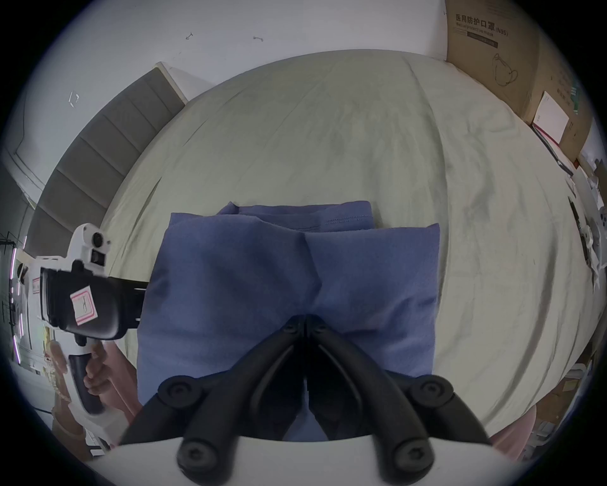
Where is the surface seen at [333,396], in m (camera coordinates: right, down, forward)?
(0.014, 0.071, 0.062)

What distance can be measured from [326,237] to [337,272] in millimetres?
27

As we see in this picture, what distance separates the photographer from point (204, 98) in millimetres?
548

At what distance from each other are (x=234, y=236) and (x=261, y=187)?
81mm

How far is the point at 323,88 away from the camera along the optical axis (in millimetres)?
270

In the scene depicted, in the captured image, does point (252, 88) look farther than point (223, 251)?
Yes

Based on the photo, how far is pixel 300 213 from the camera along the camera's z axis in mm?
159

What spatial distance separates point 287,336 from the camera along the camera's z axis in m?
0.08

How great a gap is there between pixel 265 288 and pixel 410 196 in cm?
14.5

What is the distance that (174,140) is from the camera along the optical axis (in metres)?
0.38

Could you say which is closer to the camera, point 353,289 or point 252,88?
point 353,289

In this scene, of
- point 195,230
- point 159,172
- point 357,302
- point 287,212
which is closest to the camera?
point 357,302

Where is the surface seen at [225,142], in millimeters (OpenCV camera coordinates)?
(-134, -171, 257)

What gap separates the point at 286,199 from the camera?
0.558ft

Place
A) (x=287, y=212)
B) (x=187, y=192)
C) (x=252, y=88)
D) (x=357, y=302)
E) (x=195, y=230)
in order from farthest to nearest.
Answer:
(x=252, y=88) > (x=187, y=192) > (x=287, y=212) > (x=195, y=230) > (x=357, y=302)

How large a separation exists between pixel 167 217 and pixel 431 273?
1.055 feet

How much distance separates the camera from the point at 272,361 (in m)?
0.06

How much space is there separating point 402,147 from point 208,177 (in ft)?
0.84

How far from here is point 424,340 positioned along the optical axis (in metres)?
0.09

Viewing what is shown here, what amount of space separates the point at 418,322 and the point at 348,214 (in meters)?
0.10

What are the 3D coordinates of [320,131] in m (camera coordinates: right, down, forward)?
(0.021, -0.145, 0.204)

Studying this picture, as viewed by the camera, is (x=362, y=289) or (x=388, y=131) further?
(x=388, y=131)

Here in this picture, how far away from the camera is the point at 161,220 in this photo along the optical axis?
22.1 centimetres
